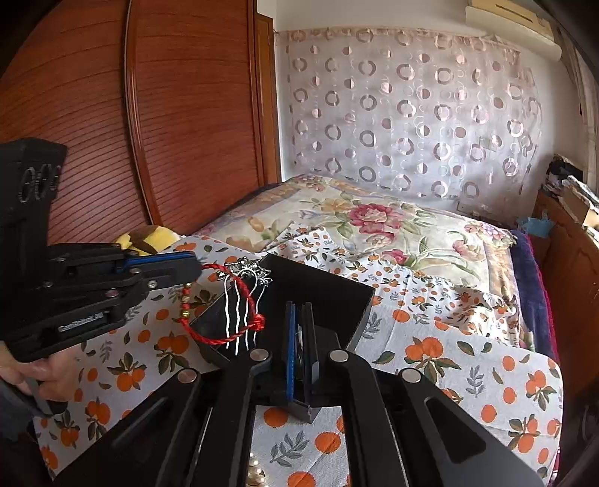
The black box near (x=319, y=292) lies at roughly 23.9 centimeters from the camera.
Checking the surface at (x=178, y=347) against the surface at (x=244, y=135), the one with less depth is the surface at (x=178, y=347).
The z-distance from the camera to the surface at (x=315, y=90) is 170.1 centimeters.
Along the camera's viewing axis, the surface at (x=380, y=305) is 25.8 centimeters out.
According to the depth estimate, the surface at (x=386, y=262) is 74.6 centimeters from the camera.
